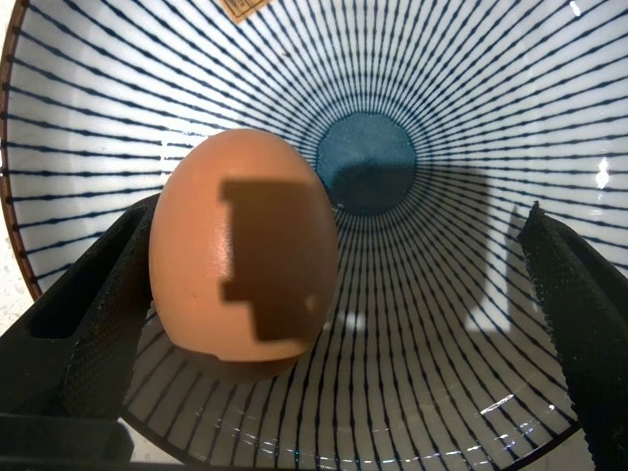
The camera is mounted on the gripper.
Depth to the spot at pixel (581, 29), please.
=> 5.0 in
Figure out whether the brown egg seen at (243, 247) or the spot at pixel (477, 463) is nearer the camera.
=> the brown egg seen at (243, 247)
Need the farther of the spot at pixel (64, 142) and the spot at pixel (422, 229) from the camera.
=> the spot at pixel (422, 229)
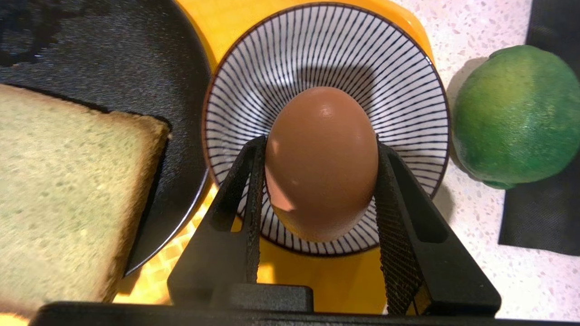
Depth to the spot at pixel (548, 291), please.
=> 8.8 in
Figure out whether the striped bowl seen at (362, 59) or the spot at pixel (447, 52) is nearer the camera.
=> the striped bowl seen at (362, 59)
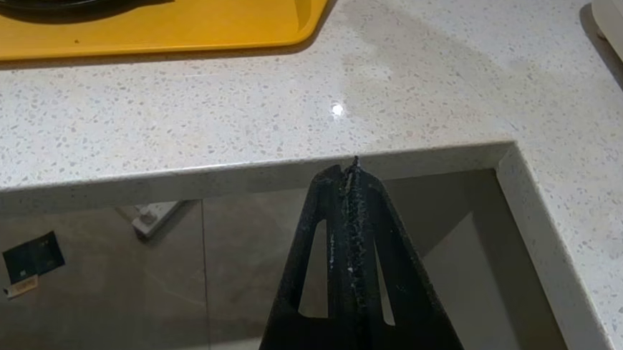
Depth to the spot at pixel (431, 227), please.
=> 22.5 in
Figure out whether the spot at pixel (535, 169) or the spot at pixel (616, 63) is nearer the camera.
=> the spot at pixel (535, 169)
